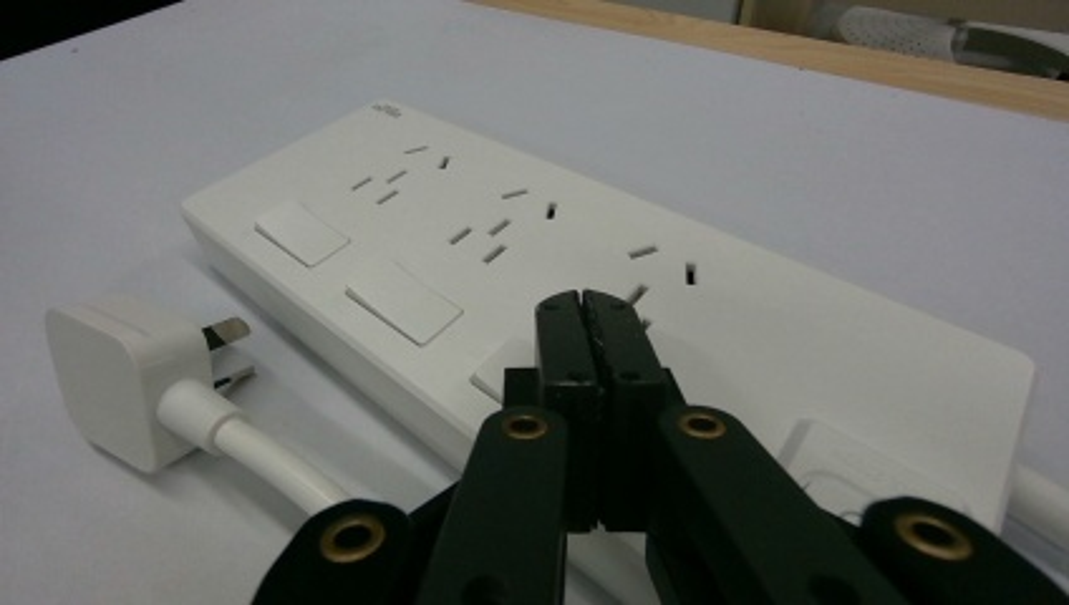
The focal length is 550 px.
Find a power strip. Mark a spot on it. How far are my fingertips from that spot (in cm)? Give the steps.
Where the fingertips would meet: pixel (577, 334), depth ≈ 11.2 cm
Power strip: pixel (399, 233), depth ≈ 15.1 cm
Forward = object depth - fingertip depth = 15.1 - 11.2 = 3.9 cm
Right of the fingertips ≈ -4.6 cm
Down from the fingertips ≈ -2.6 cm
Straight-line distance = sqrt(forward^2 + right^2 + down^2) = sqrt(3.9^2 + (-4.6)^2 + (-2.6)^2) = 6.6 cm
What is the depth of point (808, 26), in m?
1.647
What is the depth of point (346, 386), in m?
0.147
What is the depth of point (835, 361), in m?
0.113
